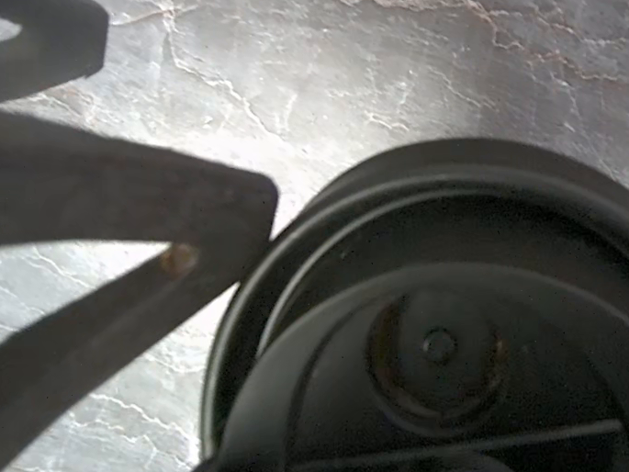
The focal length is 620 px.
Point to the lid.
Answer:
(476, 202)

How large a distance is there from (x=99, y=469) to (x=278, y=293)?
18.5cm

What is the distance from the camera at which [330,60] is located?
0.662 feet

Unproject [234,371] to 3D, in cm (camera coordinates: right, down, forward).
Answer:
(-1.1, 2.0, 10.9)

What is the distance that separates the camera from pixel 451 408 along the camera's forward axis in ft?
0.286

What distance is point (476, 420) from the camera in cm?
8.5

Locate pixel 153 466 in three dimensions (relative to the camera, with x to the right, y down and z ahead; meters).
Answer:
(-0.053, 0.075, 0.255)

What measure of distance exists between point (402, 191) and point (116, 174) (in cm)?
3.7

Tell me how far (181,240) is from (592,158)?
144 millimetres

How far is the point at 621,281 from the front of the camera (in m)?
0.079

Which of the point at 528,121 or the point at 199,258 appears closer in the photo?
the point at 199,258

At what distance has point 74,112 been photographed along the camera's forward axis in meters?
0.230

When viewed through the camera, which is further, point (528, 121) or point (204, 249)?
point (528, 121)

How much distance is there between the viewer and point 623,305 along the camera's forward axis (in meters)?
0.076

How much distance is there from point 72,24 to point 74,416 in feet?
0.509

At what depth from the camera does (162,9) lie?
21.3 centimetres

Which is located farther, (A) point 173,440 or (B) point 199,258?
(A) point 173,440

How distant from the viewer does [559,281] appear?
7.6 centimetres
